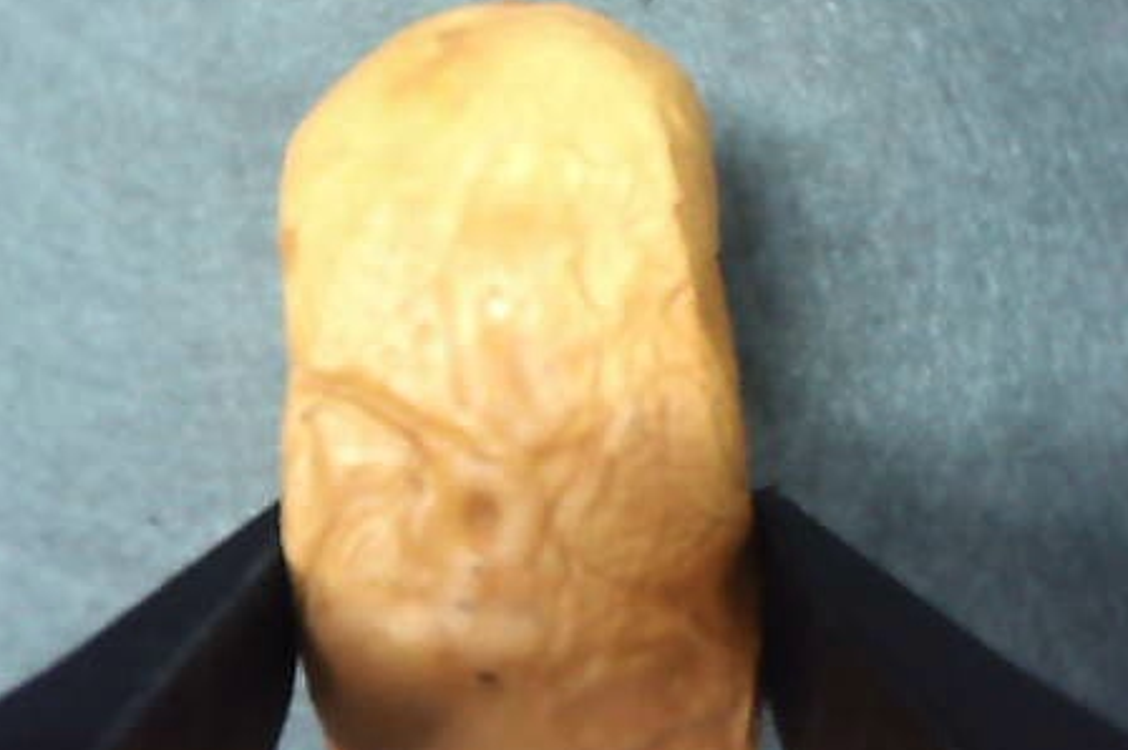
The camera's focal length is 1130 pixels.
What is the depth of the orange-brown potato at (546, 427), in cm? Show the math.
True span ≈ 4.3 cm
Edges: (282, 441), (743, 418)
Span in pixels = √((743 − 282)² + (441 − 418)²) = 462 px
Depth = focal length × true span / span in pixels = 1130 × 4.3 / 462 = 10.5 cm
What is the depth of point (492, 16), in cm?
11.4
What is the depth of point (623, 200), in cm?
10.3
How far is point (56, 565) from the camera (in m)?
0.149
